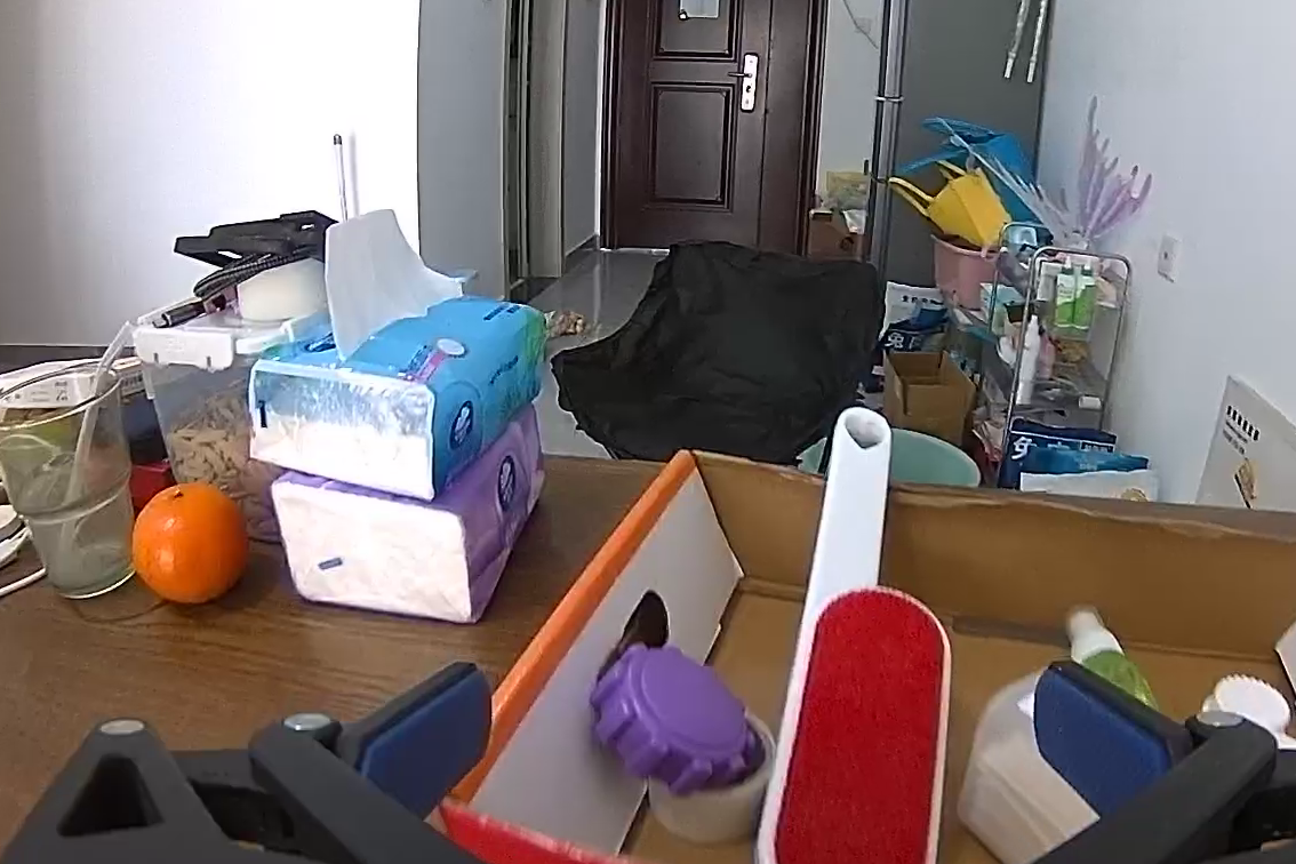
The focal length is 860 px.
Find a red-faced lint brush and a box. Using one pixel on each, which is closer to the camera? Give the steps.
Red-faced lint brush: pixel (848, 829), depth: about 23.7 cm
Box: pixel (925, 385), depth: about 214.0 cm
Depths: 23.7 < 214.0
Answer: red-faced lint brush
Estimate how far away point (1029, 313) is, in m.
1.89
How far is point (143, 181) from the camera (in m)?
2.31
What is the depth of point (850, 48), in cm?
410.3
